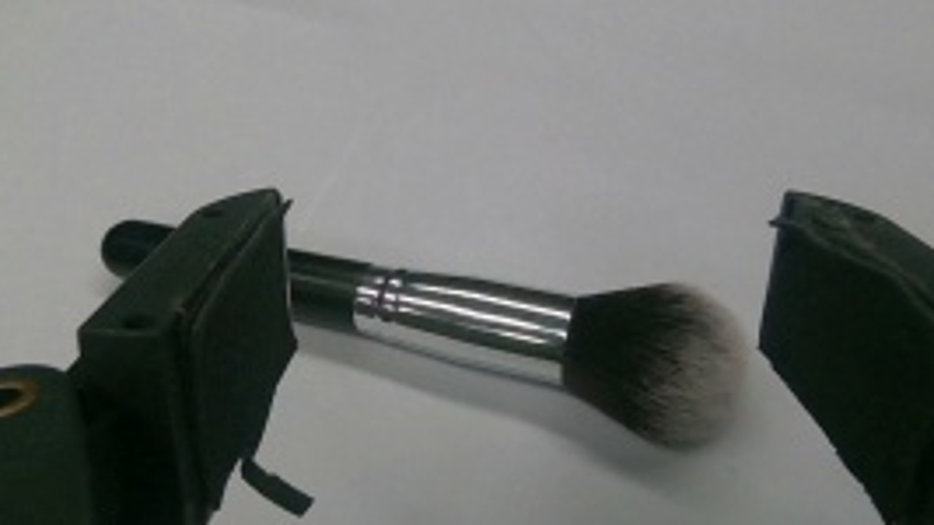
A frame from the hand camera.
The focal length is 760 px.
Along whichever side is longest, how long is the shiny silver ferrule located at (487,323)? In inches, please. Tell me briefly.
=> 1.9 inches or so.
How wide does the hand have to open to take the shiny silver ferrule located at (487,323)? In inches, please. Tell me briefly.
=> About 0.7 inches.
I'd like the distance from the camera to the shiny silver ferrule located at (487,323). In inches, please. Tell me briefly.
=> Approximately 6.5 inches.
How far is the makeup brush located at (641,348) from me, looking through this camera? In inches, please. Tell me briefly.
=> 5.9 inches, roughly.
